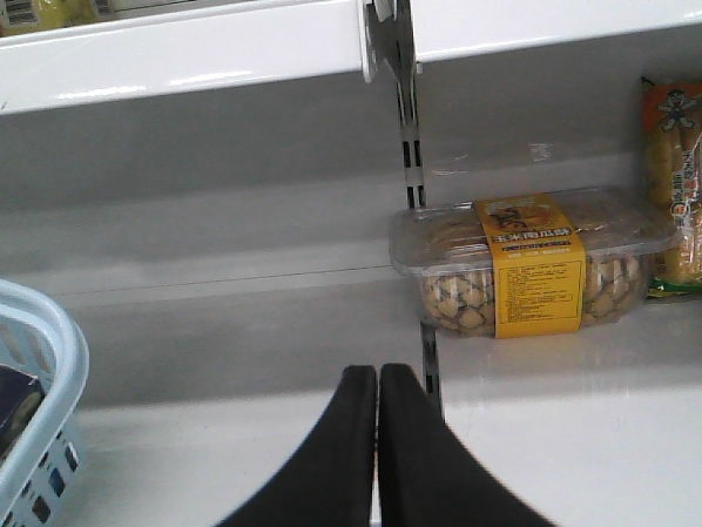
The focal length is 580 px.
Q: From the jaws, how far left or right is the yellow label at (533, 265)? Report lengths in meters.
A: Looks like 0.132 meters to the right.
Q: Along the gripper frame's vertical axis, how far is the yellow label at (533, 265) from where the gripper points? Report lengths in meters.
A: Move 0.099 meters down.
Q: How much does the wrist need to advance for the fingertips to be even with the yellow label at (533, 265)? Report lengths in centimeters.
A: About 33.9 centimeters, forward only.
